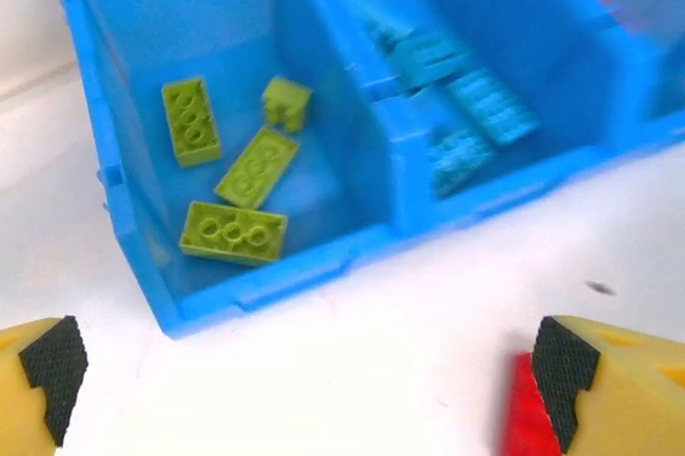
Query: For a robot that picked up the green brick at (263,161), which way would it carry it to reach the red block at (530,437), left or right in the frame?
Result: right
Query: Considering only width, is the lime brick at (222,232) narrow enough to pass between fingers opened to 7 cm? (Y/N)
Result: Y
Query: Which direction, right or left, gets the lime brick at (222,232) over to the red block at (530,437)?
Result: right
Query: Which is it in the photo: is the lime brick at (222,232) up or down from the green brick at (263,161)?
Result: down
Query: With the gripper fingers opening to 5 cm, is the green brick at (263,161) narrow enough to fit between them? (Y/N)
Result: Y
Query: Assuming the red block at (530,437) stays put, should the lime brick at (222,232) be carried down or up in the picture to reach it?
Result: down
